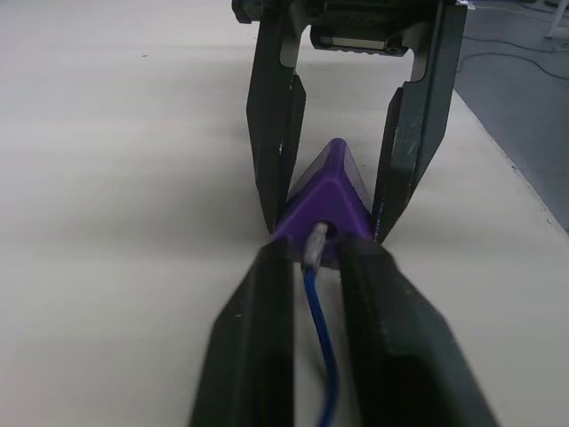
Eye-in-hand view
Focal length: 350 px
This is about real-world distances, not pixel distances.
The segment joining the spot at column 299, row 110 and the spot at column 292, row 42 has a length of 22 mm.
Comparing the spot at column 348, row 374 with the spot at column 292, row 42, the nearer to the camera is the spot at column 348, row 374.
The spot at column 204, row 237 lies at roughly 120 mm from the camera.
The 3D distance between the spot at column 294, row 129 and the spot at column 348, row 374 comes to 74 mm.
